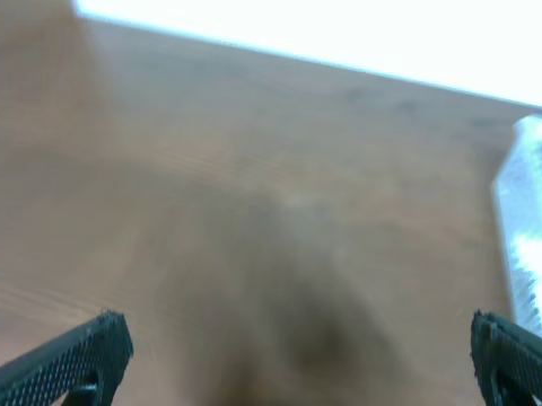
Seen from the camera, the spot at pixel (276,108) lies at a depth of 508 mm.
From the lens, the spot at pixel (5,21) is about 629 mm away.
From where the picture was taken, the spot at pixel (98,195) is about 376 mm away.
The picture puts the spot at pixel (115,301) at a depth of 301 mm.
Measured in 3D, the distance from the spot at pixel (276,108) to the spot at pixel (98,195) is 253 mm.
The distance separating the spot at pixel (357,102) and the spot at pixel (5,21) is roughly 590 mm.
